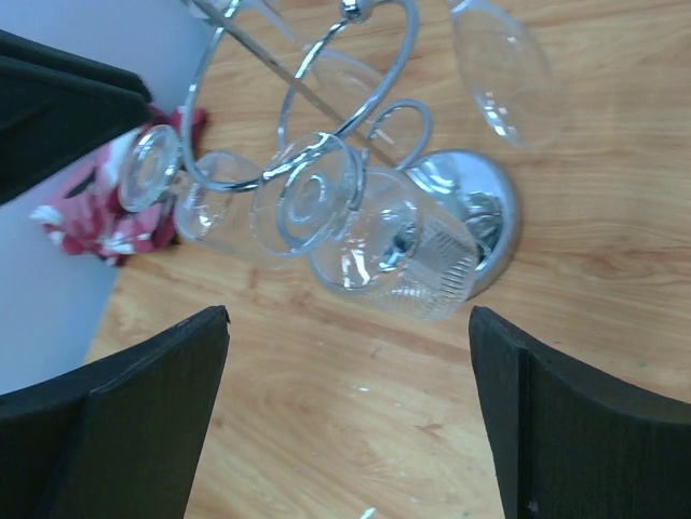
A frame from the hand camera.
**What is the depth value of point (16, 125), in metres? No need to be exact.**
0.18

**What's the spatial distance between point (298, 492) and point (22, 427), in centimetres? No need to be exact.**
42

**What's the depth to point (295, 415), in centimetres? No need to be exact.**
46

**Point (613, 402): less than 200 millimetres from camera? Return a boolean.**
True

